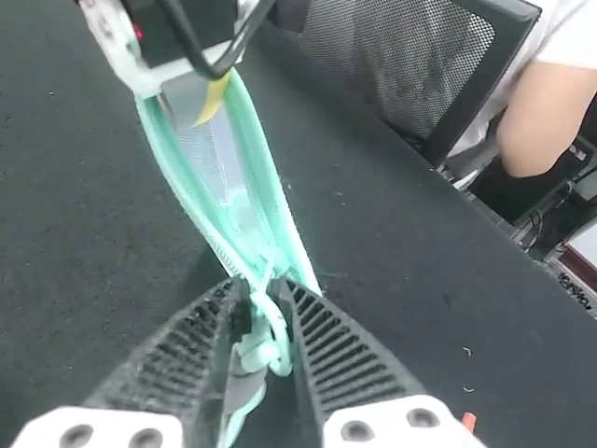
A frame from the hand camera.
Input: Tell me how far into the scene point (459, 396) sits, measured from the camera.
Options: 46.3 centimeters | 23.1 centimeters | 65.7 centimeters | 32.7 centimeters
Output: 32.7 centimeters
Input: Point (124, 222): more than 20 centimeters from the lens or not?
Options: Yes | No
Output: Yes
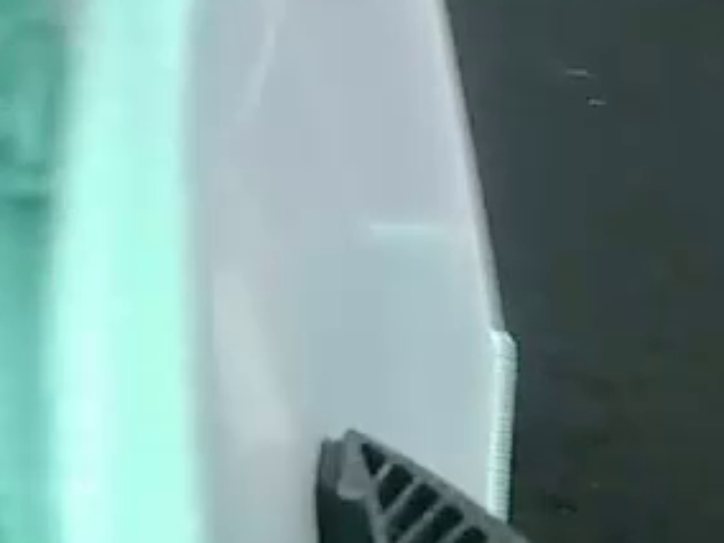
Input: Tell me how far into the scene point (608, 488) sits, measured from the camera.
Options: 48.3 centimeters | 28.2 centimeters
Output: 28.2 centimeters
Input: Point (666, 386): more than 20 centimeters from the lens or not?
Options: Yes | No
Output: Yes
